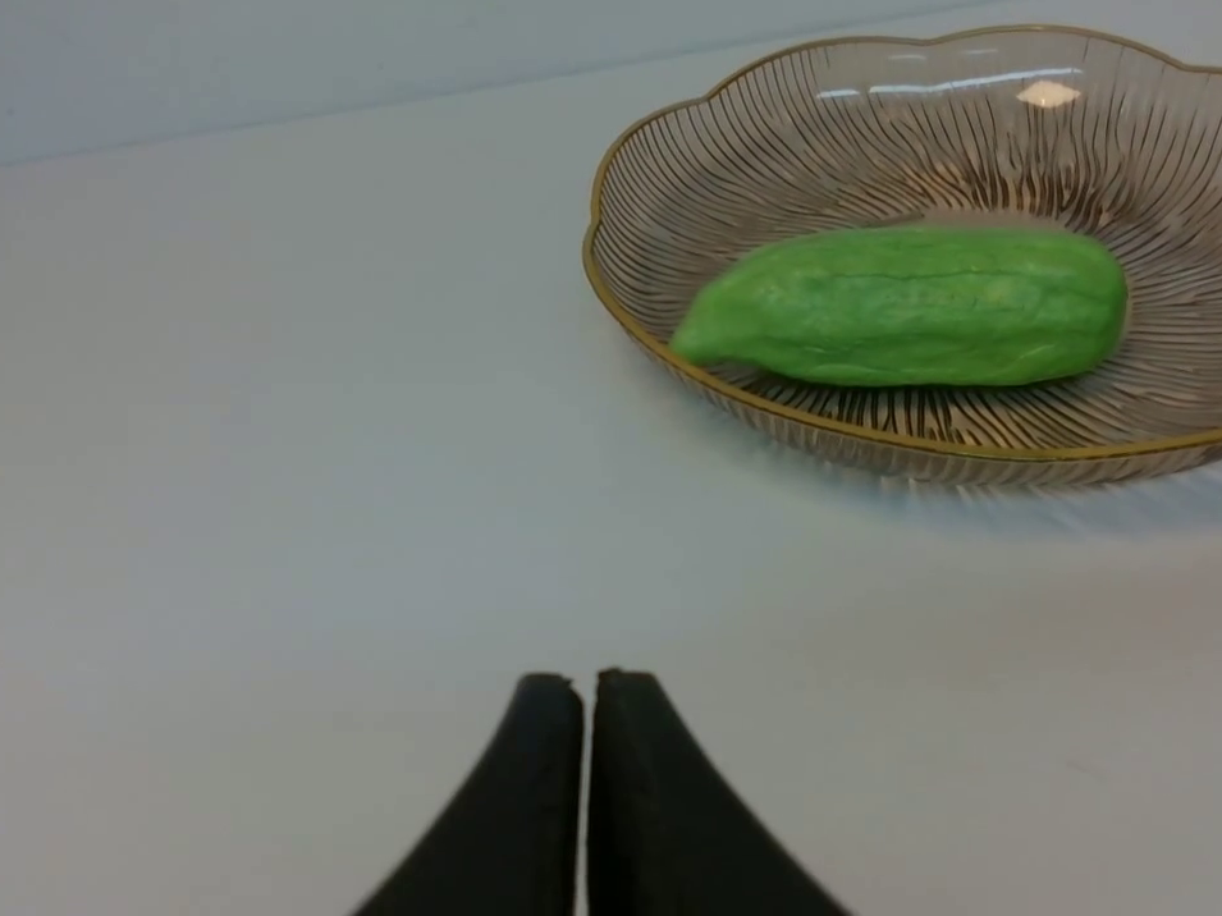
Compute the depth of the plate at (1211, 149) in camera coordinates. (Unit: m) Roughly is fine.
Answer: Approx. 0.39 metres.
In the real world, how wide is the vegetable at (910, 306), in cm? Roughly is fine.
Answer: Approx. 5 centimetres.
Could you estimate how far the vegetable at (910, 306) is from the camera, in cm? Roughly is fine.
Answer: Approx. 32 centimetres.
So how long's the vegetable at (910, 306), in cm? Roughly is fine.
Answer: Approx. 12 centimetres.
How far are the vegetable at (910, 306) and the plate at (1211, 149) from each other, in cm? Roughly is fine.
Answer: Approx. 16 centimetres.
